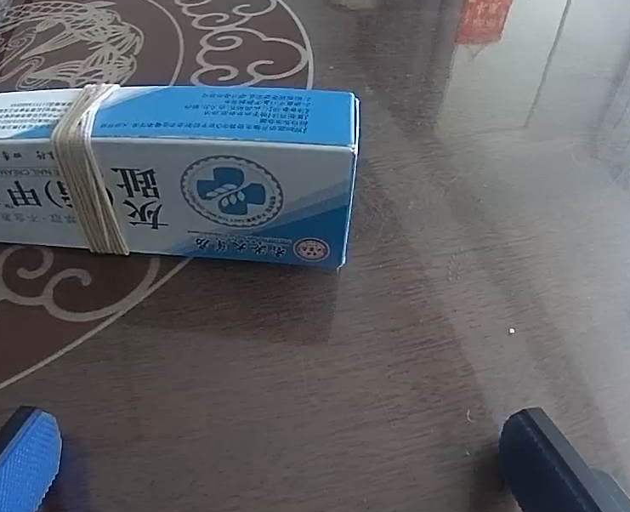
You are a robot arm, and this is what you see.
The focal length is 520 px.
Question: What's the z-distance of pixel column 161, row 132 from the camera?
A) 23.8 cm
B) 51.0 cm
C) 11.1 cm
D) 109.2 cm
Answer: C

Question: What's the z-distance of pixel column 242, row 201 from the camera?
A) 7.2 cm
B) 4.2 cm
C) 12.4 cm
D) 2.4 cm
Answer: C

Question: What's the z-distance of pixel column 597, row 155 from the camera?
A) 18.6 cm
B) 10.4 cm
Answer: A

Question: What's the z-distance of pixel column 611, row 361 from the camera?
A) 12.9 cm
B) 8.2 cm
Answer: A

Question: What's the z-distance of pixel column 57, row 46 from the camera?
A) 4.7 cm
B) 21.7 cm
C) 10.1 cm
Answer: B

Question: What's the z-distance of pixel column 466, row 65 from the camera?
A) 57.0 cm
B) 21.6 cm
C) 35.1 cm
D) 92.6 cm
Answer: B

